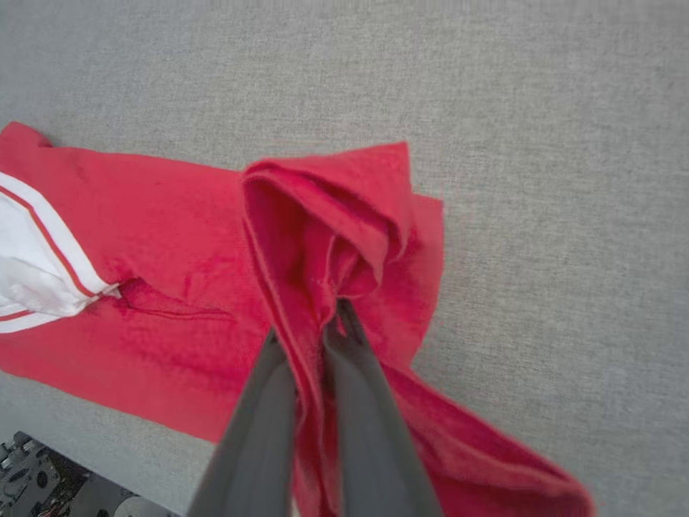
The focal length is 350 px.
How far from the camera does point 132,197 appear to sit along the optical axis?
0.20 m

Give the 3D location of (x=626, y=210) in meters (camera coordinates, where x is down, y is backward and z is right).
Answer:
(-0.020, -0.159, 0.117)

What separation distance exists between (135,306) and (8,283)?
86 mm

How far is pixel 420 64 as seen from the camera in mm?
183

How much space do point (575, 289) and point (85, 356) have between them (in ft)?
0.88

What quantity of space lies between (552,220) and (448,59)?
93 millimetres

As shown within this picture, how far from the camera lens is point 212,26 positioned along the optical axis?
21.6cm

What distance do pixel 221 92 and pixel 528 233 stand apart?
0.18 m

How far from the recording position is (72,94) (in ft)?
0.78

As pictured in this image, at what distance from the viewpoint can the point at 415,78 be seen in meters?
0.18

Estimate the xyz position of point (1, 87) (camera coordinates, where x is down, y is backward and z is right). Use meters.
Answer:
(-0.151, -0.264, -0.300)

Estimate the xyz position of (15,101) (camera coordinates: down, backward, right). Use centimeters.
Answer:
(-13.2, -25.5, -27.5)

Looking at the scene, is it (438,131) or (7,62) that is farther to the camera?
(7,62)

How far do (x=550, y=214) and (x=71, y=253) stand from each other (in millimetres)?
256

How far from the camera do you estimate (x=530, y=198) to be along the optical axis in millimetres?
166

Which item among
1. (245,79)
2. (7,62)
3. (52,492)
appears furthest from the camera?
(52,492)

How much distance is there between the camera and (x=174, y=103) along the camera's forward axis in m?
0.21

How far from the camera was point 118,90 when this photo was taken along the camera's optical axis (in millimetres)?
227

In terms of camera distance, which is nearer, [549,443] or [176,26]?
[549,443]

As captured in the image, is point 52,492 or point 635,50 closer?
point 635,50

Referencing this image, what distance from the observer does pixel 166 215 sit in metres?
0.19

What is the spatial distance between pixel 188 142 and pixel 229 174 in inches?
1.67

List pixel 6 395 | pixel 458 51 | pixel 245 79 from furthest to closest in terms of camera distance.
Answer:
1. pixel 6 395
2. pixel 245 79
3. pixel 458 51
